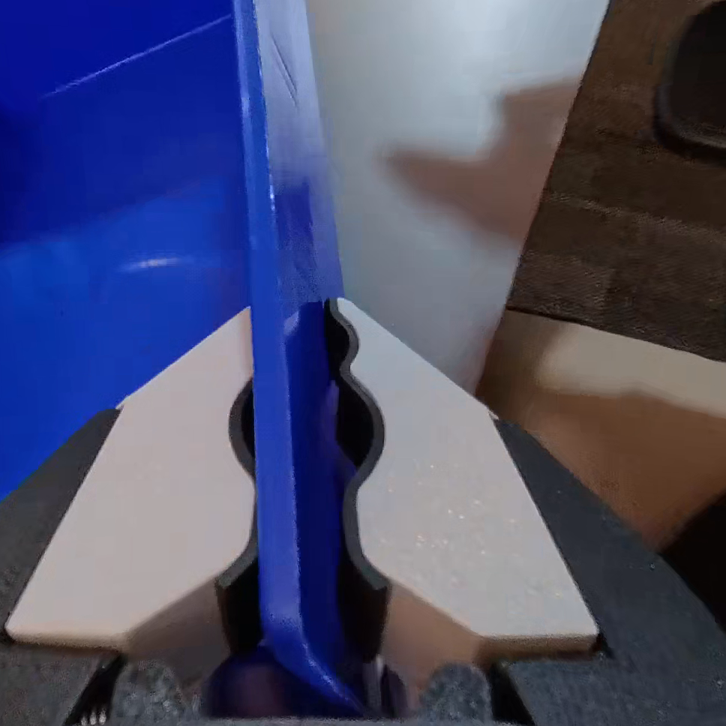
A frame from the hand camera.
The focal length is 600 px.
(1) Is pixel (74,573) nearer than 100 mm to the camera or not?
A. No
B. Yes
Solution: B
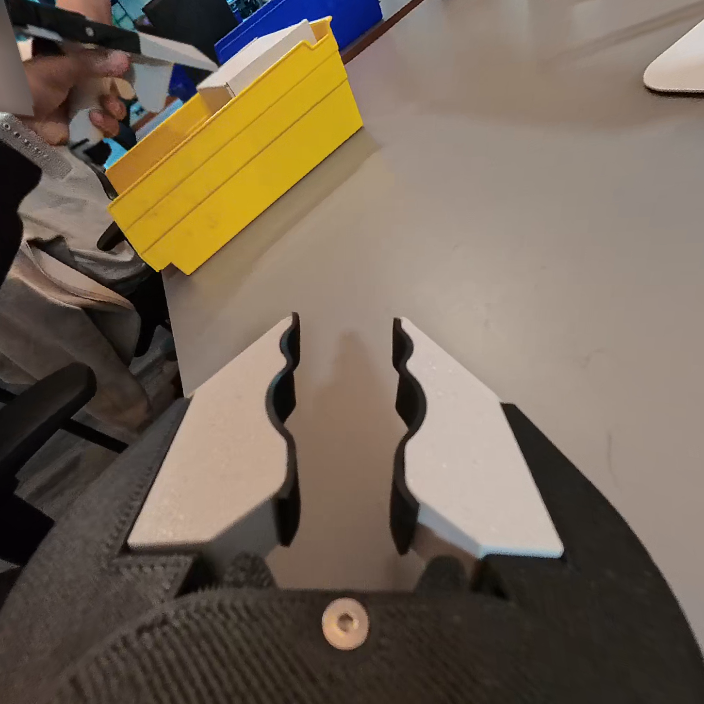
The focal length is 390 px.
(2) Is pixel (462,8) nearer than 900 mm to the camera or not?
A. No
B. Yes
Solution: B
